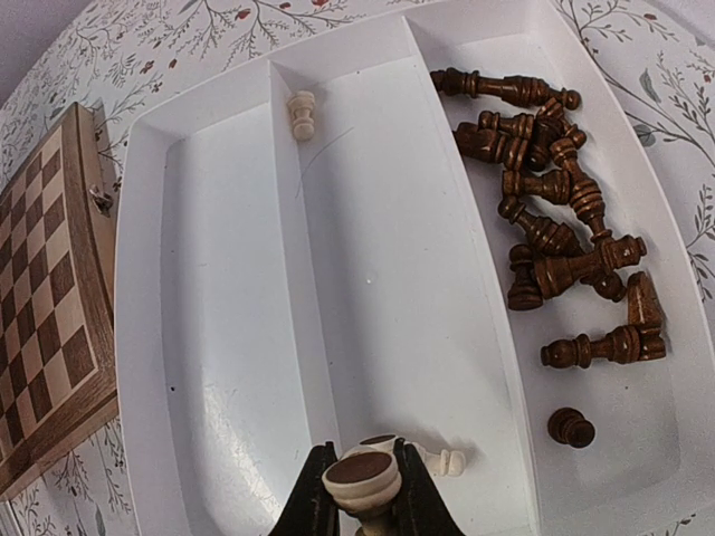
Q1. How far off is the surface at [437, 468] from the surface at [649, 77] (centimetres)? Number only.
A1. 24.6

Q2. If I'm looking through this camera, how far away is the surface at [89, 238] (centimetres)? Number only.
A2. 21.0

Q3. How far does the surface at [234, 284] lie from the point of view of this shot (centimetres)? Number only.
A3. 19.6

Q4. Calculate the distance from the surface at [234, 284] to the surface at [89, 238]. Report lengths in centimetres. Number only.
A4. 11.7

